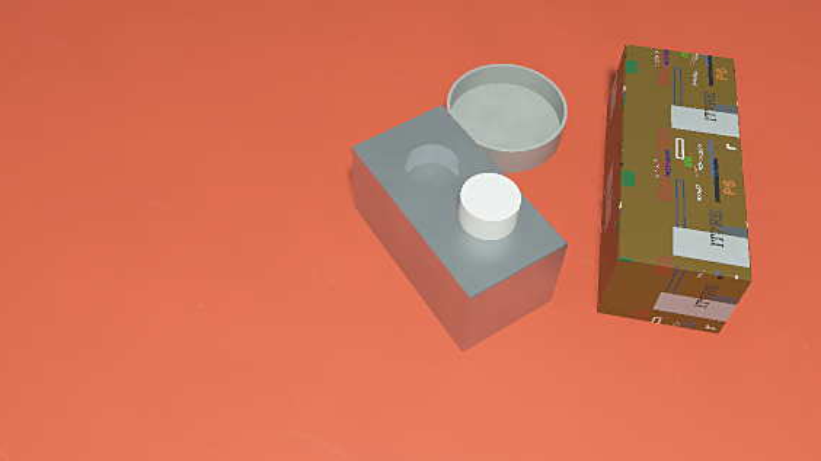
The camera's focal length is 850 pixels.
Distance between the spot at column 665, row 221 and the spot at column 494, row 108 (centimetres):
15.1
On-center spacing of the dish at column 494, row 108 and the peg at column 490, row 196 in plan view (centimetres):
11.1
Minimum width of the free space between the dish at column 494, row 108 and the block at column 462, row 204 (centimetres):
1.6
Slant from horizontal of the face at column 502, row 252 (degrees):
0
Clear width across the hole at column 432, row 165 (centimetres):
3.0
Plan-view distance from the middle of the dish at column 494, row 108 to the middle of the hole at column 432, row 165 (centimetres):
9.1
